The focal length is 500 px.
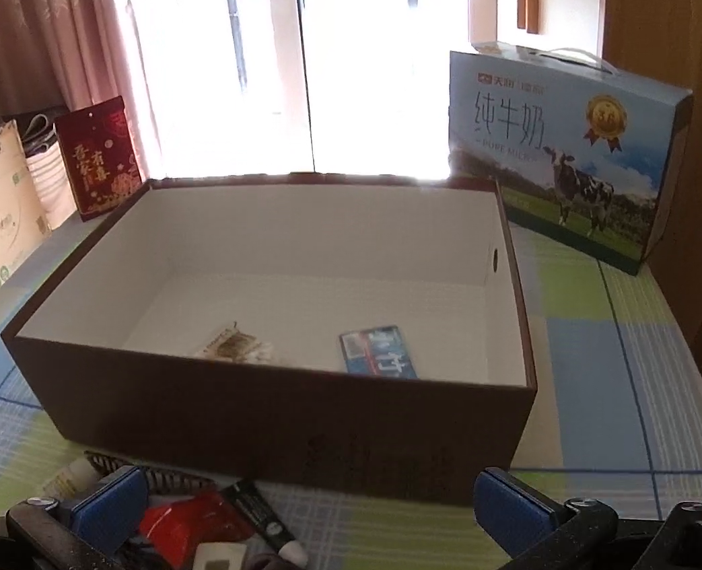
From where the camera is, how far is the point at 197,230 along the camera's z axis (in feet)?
1.634

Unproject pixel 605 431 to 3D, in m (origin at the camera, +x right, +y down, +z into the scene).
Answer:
(0.200, 0.106, 0.344)

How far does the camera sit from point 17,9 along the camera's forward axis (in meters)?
1.292

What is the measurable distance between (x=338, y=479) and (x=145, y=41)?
1.601 m

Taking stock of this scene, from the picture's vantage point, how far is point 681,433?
33.3 cm

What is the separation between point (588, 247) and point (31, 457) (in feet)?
1.962

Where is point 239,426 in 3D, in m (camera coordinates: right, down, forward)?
(-0.065, 0.083, 0.284)

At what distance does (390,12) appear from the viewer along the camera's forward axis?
268.0cm

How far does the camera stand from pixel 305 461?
11.70 inches

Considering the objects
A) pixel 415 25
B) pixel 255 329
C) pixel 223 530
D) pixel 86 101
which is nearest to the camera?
pixel 223 530

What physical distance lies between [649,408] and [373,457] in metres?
0.248

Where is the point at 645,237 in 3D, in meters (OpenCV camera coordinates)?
(0.314, -0.059, 0.472)

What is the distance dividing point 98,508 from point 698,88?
0.780 m

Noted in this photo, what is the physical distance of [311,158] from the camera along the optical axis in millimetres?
1769

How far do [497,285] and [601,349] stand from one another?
0.125 meters

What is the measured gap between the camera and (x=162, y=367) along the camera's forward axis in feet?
0.857

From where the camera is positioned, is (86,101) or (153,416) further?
(86,101)

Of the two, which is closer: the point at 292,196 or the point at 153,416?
the point at 153,416

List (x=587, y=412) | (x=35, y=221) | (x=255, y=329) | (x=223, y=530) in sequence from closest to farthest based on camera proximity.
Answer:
(x=223, y=530) → (x=587, y=412) → (x=255, y=329) → (x=35, y=221)

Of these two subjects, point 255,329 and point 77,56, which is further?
point 77,56

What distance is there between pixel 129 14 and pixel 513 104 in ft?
4.464

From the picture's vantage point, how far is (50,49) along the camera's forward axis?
4.324 ft

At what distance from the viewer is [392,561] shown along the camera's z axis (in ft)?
0.898
